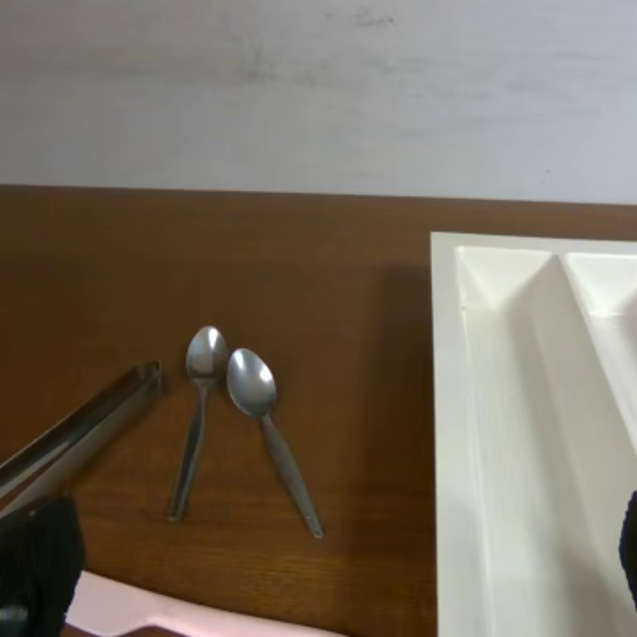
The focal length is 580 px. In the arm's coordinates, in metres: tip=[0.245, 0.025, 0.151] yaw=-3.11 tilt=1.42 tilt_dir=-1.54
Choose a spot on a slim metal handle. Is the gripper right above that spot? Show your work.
Slim metal handle: at (276, 445)
Going straight down, the gripper lands: below the image
Offset right in the image: about -0.044 m
Offset up in the image: about 0.170 m
Image right, in the arm's axes = (cos(yaw), sin(yaw)) = (cos(-3.11), sin(-3.11)) = (-1.000, -0.032)
Image up, in the arm's axes = (-sin(yaw), cos(yaw)) = (0.032, -1.000)
Move = offset right * image right + offset up * image up = -0.044 * (-1.000, -0.032) + 0.170 * (0.032, -1.000) = (0.049, -0.169) m
Goal = tip + move = (0.245, 0.025) + (0.049, -0.169) = (0.294, -0.144) m
Distance to move = sqrt(0.049^2 + (-0.169)^2) = 0.176 m
Lined up (within 0.02 m)? 0.176 >= 0.02, so no
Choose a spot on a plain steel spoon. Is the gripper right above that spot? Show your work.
Plain steel spoon: at (250, 374)
Going straight down, the gripper lands: below the image
Offset right in the image: about -0.062 m
Offset up in the image: about 0.208 m
Image right, in the arm's axes = (cos(yaw), sin(yaw)) = (cos(-3.11), sin(-3.11)) = (-1.000, -0.032)
Image up, in the arm's axes = (-sin(yaw), cos(yaw)) = (0.032, -1.000)
Move = offset right * image right + offset up * image up = -0.062 * (-1.000, -0.032) + 0.208 * (0.032, -1.000) = (0.069, -0.206) m
Goal = tip + move = (0.245, 0.025) + (0.069, -0.206) = (0.314, -0.181) m
Distance to move = sqrt(0.069^2 + (-0.206)^2) = 0.217 m
Lined up (within 0.02 m)? 0.217 >= 0.02, so no
